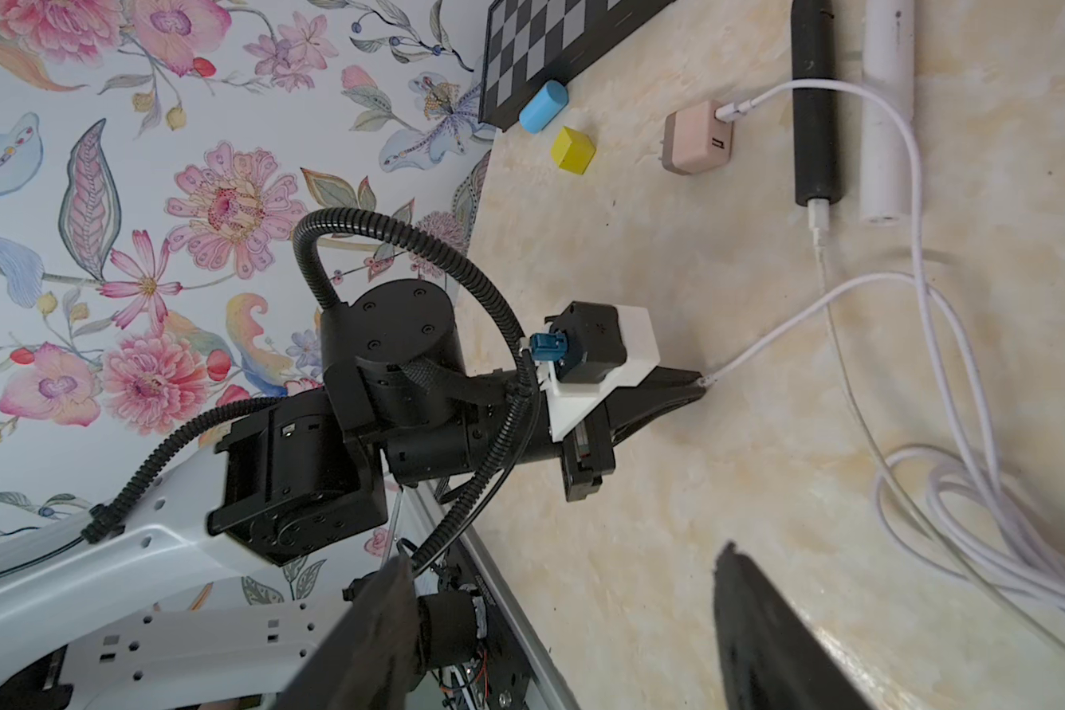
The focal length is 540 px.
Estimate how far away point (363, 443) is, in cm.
26.9
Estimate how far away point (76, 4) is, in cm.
55.1
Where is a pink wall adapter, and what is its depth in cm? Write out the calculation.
Location: (697, 138)
Endpoints: (662, 150), (733, 127)
Size in pixels = sqrt((733 - 662)^2 + (150 - 127)^2) = 75 px
Physical size ≈ 5.1 cm
Depth = focal length * physical size / size in pixels = 540 * 5.1 / 75 = 36.7 cm
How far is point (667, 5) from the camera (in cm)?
46.4
